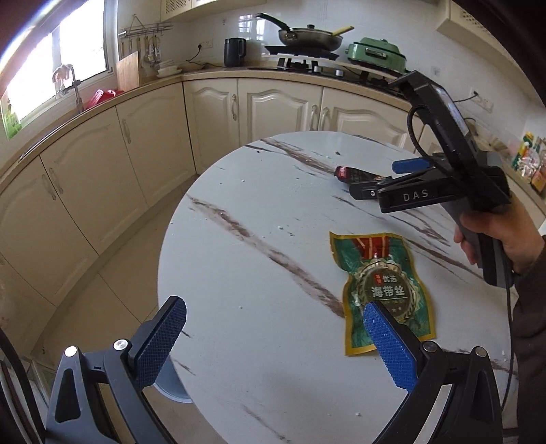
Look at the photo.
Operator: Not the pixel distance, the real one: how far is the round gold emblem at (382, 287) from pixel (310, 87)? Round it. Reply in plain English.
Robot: Straight-line distance, the round gold emblem at (382, 287) to pixel (310, 87): 36 inches.
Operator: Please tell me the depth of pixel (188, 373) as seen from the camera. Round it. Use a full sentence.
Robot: Looking through the camera, pixel (188, 373) is about 5 inches away.
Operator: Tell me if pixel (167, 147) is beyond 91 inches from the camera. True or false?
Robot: False
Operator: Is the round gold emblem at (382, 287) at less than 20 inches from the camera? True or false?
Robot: True
